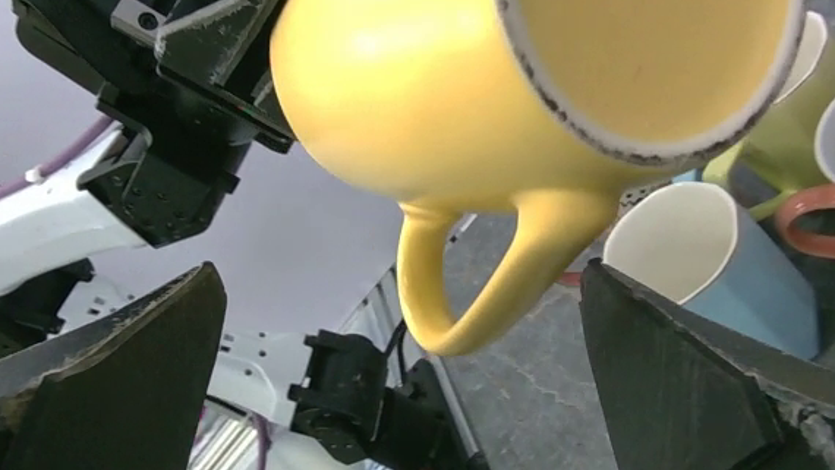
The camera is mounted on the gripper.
In a mirrored, selfie-style preview of this shot, which way from the yellow-handled mug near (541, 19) is the yellow cup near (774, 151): left or right?
Answer:
Left
Suppose the yellow cup gets packed so it sits right over the yellow-handled mug. In the photo, does the yellow cup move right or left?
Answer:
Left
To bring the camera into contact with one of the yellow cup or the yellow-handled mug, which needs more travel?
Answer:
The yellow cup
